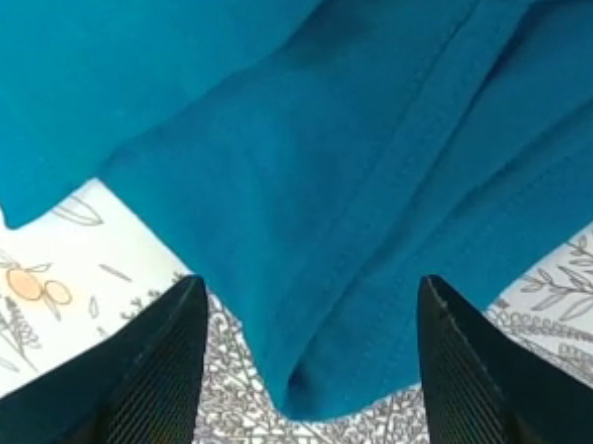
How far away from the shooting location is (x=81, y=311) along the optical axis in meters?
0.226

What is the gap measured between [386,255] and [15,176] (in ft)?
0.312

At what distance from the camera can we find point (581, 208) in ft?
0.508

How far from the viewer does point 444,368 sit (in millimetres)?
114

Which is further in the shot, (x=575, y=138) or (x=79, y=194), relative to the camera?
(x=79, y=194)

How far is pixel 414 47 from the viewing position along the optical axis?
145 millimetres

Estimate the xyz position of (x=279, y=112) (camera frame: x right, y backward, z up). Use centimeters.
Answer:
(-0.3, -16.1, 2.2)

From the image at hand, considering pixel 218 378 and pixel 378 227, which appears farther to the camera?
pixel 218 378

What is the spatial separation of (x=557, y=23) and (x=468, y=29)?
0.015m

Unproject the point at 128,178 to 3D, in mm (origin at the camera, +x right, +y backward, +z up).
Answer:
(-39, -187, 10)

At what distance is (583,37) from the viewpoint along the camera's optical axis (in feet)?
0.445

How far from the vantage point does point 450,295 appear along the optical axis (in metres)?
0.131

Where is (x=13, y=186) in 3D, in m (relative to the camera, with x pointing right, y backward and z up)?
(-0.071, -0.202, 0.009)

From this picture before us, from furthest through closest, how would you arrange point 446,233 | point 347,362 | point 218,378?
point 218,378
point 347,362
point 446,233

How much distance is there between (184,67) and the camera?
0.161m

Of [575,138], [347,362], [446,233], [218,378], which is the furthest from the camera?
[218,378]

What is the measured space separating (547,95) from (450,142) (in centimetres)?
2.0

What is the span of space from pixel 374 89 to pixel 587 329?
7.3 cm

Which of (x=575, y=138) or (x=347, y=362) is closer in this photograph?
(x=575, y=138)

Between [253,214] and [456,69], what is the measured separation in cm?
5.7

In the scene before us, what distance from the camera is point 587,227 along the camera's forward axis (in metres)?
0.161

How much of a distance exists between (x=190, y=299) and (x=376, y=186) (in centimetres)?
5.1

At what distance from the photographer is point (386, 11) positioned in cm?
14.3
